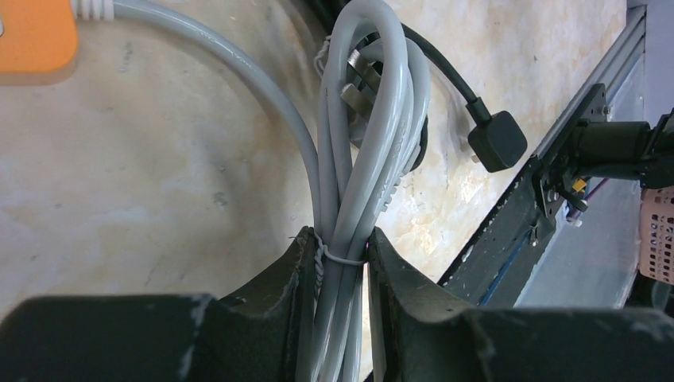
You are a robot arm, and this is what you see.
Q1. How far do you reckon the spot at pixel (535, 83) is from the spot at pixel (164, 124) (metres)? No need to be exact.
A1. About 0.33 m.

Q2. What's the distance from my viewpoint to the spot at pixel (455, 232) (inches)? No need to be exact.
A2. About 11 in from the camera.

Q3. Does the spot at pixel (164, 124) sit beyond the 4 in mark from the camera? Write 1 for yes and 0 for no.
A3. 1

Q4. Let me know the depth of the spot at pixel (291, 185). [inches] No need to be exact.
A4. About 7 in from the camera.

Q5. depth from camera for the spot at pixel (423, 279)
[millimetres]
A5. About 91 mm.

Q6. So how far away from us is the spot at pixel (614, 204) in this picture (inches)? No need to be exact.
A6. I'd say 22 in.

